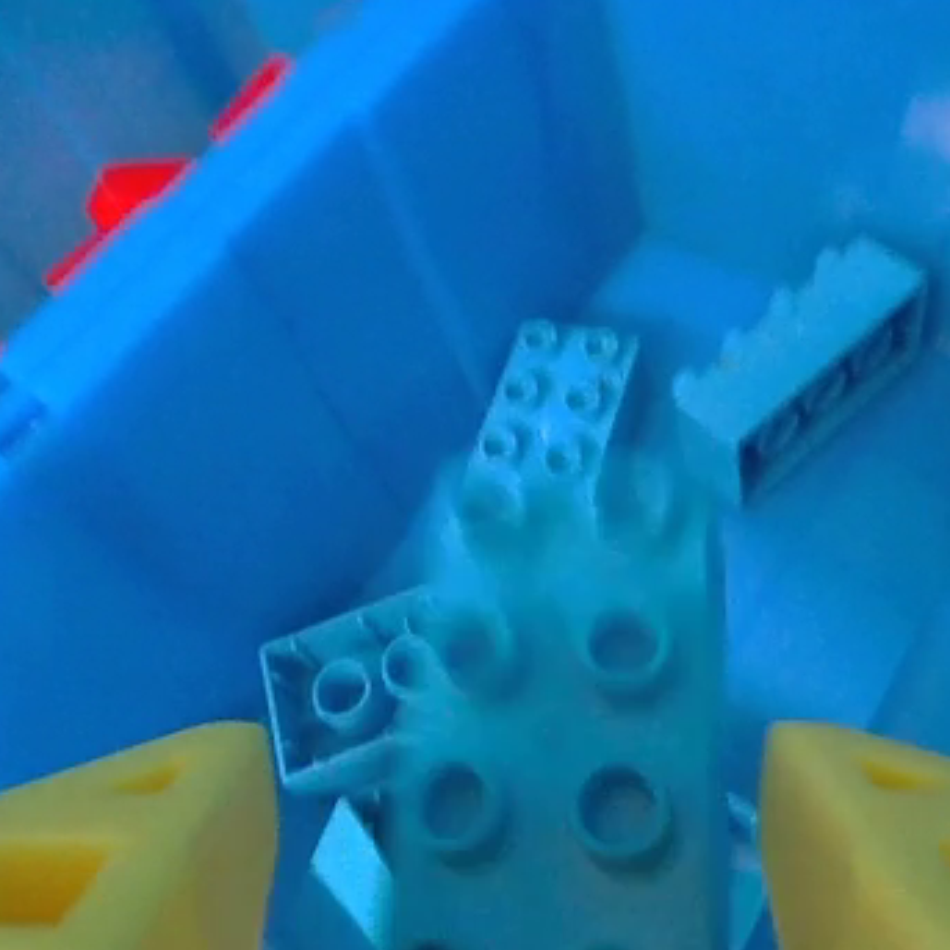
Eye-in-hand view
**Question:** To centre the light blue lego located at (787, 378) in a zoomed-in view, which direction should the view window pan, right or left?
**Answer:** right

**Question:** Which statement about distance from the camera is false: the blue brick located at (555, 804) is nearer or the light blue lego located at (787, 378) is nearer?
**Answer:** the light blue lego is nearer

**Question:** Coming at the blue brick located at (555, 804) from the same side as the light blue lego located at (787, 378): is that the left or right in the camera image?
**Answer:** right

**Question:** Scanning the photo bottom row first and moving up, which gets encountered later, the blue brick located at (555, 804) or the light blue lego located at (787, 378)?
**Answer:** the light blue lego

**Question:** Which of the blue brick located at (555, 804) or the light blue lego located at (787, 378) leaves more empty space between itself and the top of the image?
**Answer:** the blue brick

